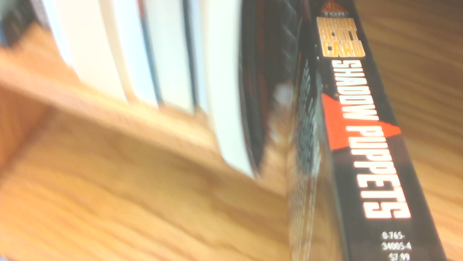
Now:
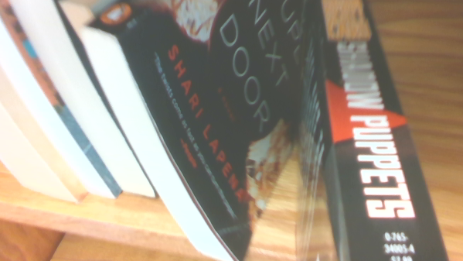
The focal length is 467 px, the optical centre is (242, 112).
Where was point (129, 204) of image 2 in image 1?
[169, 115]
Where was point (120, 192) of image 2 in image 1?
[162, 103]
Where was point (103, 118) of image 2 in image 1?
[177, 38]
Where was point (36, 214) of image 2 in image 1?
[84, 106]
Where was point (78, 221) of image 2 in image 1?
[123, 118]
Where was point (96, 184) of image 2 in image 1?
[145, 92]
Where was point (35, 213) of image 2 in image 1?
[84, 104]
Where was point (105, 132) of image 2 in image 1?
[173, 50]
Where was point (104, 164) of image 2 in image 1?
[157, 77]
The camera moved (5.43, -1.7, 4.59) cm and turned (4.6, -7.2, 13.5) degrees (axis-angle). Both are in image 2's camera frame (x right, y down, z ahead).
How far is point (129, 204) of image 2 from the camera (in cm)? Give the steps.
Same point in image 1: (169, 115)
Lens distortion: small
Without the rotation = (169, 115) rotated by (-4.6, 7.2, -13.5) degrees = (235, 162)
Disparity in x = 235 - 129 = 106 px
Pixels from centre = 235 - 242 = -7 px
Depth = (focal length * move right - pixels from centre * move ahead) / disparity = (467 * 5.43 - (-7) * 4.59) / 106 = (2535.81 - (-32.13)) / 106 = 2567.94 / 106 = 24.2 cm
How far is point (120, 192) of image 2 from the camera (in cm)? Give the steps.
Same point in image 1: (162, 103)
Lens distortion: small
Without the rotation = (162, 103) rotated by (-4.6, 7.2, -13.5) degrees = (225, 152)
Disparity in x = 225 - 120 = 105 px
Pixels from centre = 225 - 242 = -17 px
Depth = (focal length * move right - pixels from centre * move ahead) / disparity = (467 * 5.43 - (-17) * 4.59) / 105 = (2535.81 - (-78.03)) / 105 = 2613.84 / 105 = 24.9 cm
